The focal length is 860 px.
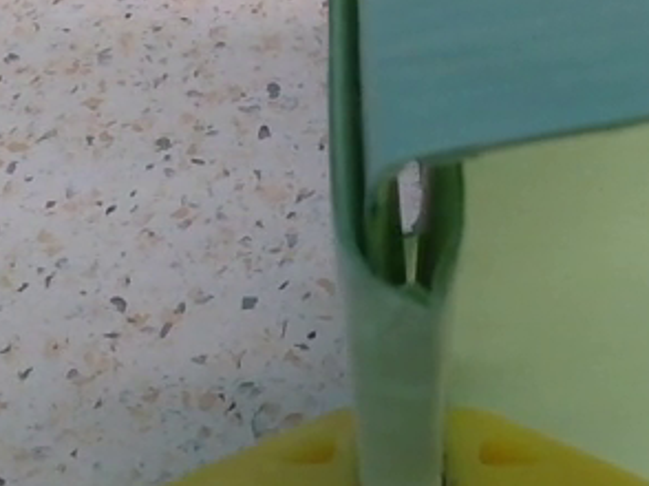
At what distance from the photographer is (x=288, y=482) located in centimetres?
7.6

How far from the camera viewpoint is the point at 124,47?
20.7 cm

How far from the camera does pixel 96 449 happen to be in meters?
0.157

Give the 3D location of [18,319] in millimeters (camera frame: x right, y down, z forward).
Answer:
(-58, 14, 173)

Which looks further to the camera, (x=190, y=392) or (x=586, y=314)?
(x=190, y=392)

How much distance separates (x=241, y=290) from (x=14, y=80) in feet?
0.278

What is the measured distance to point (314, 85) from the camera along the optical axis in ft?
0.627

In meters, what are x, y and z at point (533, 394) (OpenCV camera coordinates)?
(0.027, 0.019, 0.112)

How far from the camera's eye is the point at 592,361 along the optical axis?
0.107 meters

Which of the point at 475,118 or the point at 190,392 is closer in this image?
the point at 475,118

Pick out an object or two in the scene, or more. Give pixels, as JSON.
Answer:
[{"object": "box", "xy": [396, 367]}]

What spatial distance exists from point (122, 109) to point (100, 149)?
0.011 meters

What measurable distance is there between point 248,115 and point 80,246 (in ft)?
0.145

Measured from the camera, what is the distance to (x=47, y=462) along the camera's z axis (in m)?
0.157

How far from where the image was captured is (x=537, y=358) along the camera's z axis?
107mm

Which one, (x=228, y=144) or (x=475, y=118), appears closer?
(x=475, y=118)

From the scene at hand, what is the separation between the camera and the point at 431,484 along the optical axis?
0.064 meters

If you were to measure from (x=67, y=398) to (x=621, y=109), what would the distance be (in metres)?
0.136
